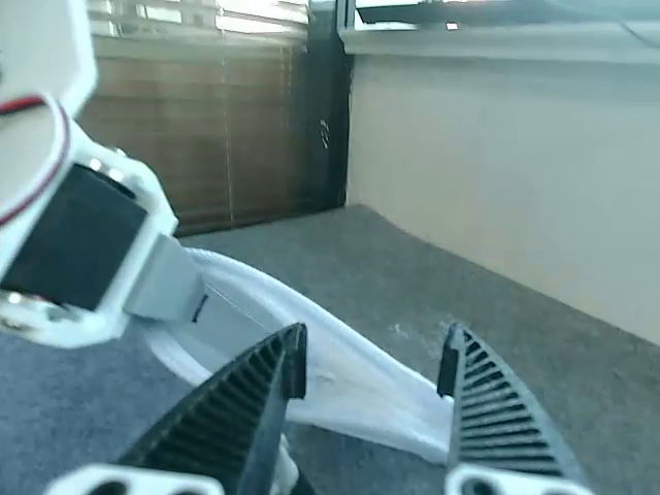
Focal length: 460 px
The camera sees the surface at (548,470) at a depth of 8 centimetres.
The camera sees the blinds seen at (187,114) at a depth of 58 centimetres.
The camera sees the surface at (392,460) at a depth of 29 centimetres.
